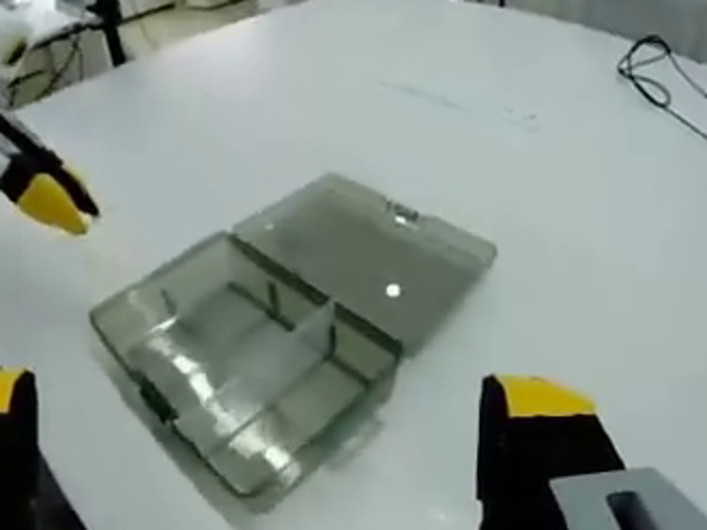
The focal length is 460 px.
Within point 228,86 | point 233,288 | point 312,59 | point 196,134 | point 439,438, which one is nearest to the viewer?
point 439,438

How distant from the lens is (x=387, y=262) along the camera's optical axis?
32.5 centimetres

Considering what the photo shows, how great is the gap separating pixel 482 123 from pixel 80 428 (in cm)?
51.4

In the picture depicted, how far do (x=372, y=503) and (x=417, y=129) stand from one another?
0.412 metres

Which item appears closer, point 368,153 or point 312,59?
point 368,153

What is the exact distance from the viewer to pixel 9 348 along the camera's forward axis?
0.921ft

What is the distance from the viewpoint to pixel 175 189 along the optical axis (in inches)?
17.10

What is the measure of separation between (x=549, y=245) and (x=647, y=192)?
6.60 inches

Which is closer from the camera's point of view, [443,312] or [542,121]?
[443,312]

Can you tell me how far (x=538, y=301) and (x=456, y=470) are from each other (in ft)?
0.475

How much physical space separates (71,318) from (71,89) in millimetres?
606

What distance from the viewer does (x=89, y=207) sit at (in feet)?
1.005

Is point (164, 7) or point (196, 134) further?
point (164, 7)

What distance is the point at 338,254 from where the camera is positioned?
33.0 cm

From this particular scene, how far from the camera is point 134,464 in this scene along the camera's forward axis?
233 mm

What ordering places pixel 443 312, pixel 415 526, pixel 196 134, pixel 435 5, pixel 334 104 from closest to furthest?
pixel 415 526 → pixel 443 312 → pixel 196 134 → pixel 334 104 → pixel 435 5

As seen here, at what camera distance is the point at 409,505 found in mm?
225

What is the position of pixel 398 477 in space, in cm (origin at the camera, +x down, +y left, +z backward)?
(12.1, -3.0, -23.8)

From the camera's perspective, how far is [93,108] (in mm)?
601

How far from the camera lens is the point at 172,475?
23.2cm

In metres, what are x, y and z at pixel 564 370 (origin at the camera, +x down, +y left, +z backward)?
(0.075, -0.144, -0.281)

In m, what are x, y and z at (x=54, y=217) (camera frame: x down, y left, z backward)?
(-0.024, 0.188, -0.243)

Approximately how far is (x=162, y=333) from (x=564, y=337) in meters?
0.285
